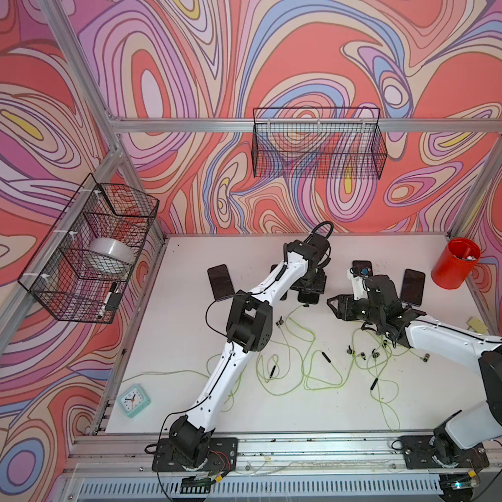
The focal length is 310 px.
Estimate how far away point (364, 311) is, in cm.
77.1
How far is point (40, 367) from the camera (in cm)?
68.0
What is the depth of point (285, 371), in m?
0.88
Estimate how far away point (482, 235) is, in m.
1.10
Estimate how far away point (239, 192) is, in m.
1.11
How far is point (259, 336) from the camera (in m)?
0.67
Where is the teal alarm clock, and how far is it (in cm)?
(134, 400), 81.5 cm
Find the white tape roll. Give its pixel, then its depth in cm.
(104, 252), 74.3 cm
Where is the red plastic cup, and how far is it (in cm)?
(459, 256), 102.9 cm
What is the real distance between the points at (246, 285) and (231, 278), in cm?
6.0
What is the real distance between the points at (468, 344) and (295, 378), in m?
0.50
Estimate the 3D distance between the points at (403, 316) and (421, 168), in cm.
61.5
